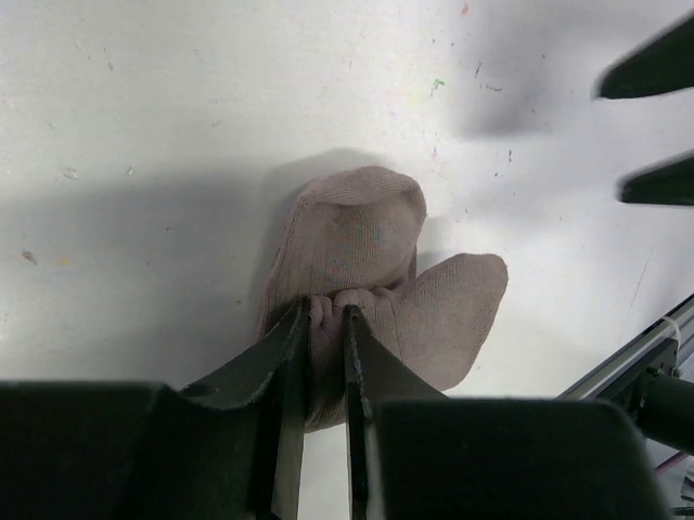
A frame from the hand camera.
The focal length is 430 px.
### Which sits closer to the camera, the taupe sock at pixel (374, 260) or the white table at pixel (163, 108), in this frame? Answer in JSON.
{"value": "white table"}

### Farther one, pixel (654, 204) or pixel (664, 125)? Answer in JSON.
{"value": "pixel (664, 125)"}

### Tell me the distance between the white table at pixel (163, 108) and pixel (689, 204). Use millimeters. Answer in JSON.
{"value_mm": 157}

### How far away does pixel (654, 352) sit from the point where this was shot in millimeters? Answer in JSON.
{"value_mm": 429}

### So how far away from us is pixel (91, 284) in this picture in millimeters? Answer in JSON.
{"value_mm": 119}

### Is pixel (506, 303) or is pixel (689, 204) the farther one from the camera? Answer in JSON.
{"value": "pixel (506, 303)"}

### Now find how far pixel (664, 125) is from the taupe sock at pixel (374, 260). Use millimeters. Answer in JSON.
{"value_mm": 367}

